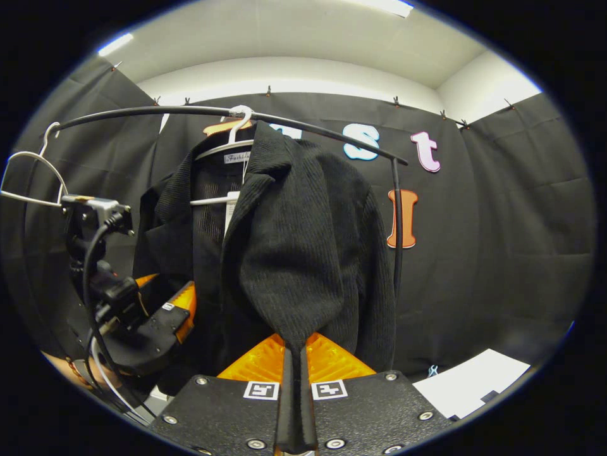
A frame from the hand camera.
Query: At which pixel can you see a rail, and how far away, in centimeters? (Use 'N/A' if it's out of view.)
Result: (152, 111), 23.1 cm
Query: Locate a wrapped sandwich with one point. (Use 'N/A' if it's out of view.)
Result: N/A
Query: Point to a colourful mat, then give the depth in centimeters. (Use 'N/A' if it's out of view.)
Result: N/A
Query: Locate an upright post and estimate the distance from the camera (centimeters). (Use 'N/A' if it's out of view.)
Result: (398, 220), 47.7 cm
